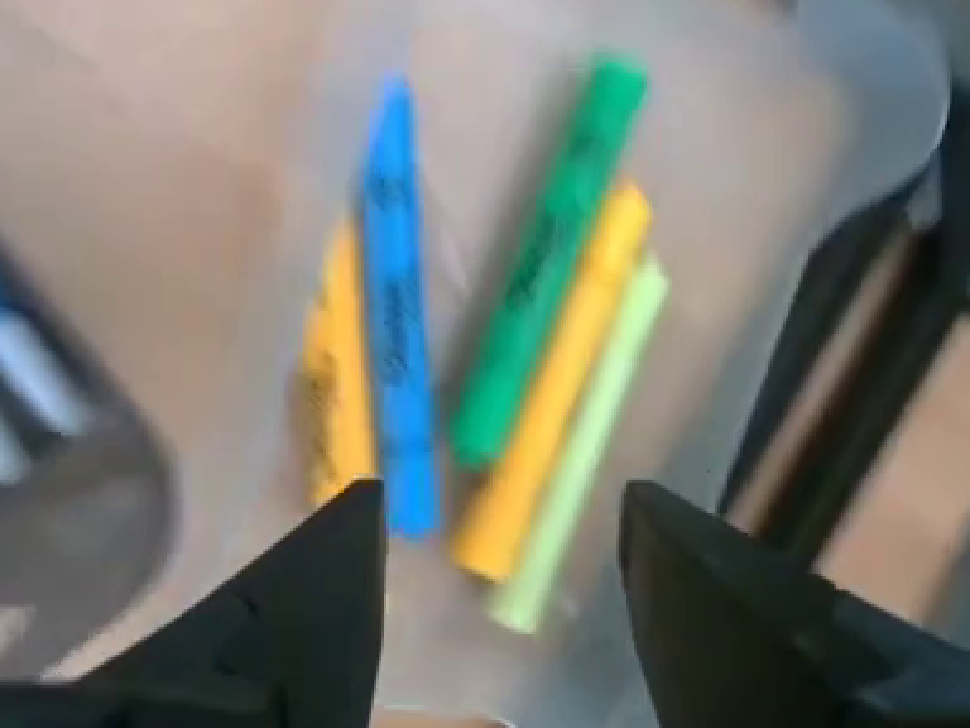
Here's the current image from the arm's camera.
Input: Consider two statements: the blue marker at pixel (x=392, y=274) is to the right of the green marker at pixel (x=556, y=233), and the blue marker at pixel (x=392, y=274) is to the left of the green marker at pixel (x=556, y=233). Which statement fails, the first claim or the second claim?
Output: the first claim
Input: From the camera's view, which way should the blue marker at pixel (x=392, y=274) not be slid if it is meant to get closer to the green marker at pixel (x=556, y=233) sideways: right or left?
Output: left
